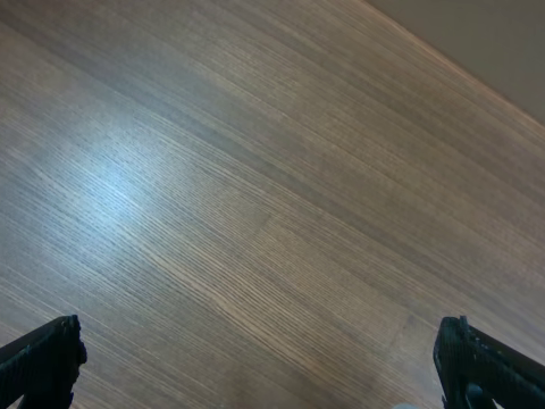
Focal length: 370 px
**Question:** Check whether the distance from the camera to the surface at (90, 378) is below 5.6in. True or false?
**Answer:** false

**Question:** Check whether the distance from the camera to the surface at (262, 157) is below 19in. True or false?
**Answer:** true

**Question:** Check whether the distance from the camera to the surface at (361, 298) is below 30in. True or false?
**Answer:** true

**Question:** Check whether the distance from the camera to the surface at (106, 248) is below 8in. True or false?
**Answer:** false

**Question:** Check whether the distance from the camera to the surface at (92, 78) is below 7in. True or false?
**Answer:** false

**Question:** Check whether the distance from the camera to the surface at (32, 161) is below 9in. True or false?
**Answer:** false

